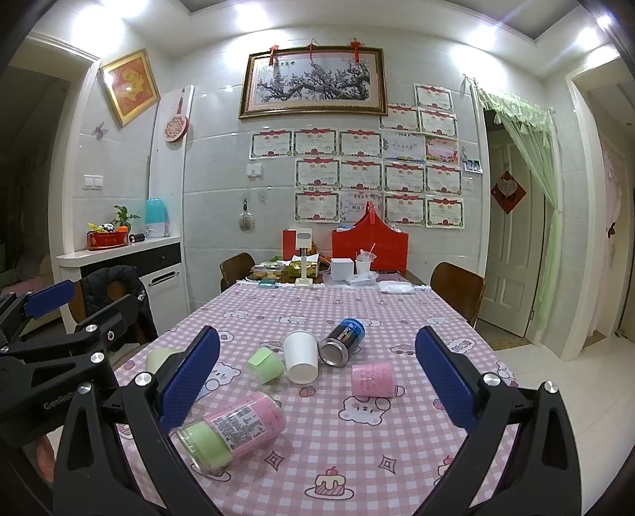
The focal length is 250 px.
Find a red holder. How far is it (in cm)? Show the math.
Location: (369, 230)
Opposite edges: (331, 233), (408, 237)
Span in pixels = √((408 − 331)² + (237 − 233)²) = 77 px
Physical span ≈ 41.1 cm
Distance from the camera = focal length × physical span / span in pixels = 250 × 41.1 / 77 = 133.4 cm
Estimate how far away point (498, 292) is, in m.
1.978
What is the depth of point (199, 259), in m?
1.608
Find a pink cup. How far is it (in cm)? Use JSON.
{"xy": [373, 378], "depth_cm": 34.3}
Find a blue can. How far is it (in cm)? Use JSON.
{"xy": [342, 341], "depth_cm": 44.5}
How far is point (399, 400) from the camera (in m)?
0.341
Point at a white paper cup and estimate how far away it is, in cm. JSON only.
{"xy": [298, 344], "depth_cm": 42.9}
